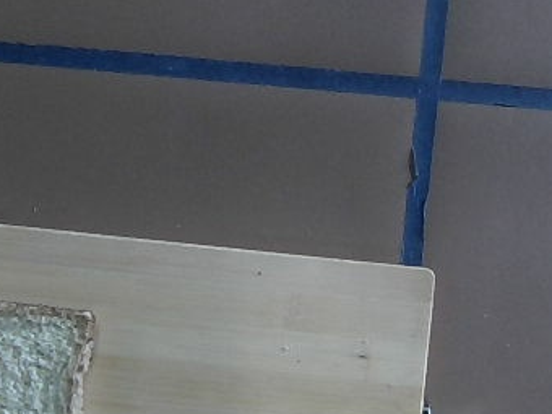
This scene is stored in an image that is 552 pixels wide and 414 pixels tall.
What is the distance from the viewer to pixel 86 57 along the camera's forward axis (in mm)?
380

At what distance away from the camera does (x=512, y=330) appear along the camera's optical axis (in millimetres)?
356

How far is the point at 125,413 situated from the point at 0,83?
0.563 ft

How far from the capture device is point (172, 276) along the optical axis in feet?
1.176

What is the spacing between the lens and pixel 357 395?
34.7 centimetres

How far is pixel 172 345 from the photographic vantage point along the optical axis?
355mm

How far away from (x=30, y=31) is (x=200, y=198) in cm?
11.6

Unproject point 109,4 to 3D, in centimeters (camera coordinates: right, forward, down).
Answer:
(-8.0, 38.1, -9.8)

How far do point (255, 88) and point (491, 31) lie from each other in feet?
0.384

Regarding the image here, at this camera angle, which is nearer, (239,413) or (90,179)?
(239,413)

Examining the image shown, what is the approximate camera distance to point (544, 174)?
0.361 metres

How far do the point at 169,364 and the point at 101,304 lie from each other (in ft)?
0.142

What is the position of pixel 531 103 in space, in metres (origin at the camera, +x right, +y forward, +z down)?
(0.124, 0.364, -0.050)

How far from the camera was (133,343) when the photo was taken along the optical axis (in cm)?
35.6

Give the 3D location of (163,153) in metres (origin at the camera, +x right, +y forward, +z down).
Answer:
(-0.055, 0.373, -0.026)

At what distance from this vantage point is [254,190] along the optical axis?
369 millimetres

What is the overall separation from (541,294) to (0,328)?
259mm

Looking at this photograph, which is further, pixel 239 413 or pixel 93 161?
pixel 93 161

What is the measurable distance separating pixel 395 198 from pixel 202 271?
10.0cm

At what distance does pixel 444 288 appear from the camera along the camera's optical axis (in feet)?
1.179

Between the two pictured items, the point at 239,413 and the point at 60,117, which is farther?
the point at 60,117
